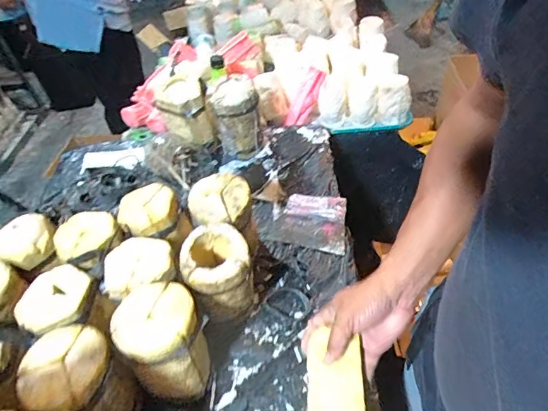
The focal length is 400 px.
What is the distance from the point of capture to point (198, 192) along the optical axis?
0.590m

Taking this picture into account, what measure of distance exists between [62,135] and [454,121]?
226.2 cm

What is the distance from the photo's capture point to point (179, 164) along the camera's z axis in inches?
31.27

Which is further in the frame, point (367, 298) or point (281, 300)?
point (281, 300)

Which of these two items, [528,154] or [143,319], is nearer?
[528,154]

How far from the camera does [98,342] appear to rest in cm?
45.9

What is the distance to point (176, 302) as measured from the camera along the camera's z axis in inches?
18.97

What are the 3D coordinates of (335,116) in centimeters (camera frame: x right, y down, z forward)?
(14.4, -20.7, 93.7)

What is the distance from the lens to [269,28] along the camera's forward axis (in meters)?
1.223

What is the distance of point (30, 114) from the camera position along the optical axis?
222.0 cm

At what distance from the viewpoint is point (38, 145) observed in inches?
84.66

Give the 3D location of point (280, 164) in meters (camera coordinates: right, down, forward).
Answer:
(0.014, -0.086, 0.845)

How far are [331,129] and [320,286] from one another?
1.445 feet

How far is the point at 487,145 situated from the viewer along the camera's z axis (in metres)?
0.430

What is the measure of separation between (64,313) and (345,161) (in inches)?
26.28

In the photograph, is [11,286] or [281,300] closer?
[11,286]

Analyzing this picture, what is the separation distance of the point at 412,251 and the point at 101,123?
213.6cm

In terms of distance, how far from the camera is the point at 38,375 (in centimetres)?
44.0

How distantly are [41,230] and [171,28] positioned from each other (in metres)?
1.735

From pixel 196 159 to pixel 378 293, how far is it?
1.707 feet

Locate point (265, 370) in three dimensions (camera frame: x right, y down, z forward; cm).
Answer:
(-1.2, 23.2, 56.8)

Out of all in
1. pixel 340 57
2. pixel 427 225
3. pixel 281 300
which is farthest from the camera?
pixel 340 57

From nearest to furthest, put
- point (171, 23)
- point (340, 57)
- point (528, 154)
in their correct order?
1. point (528, 154)
2. point (340, 57)
3. point (171, 23)
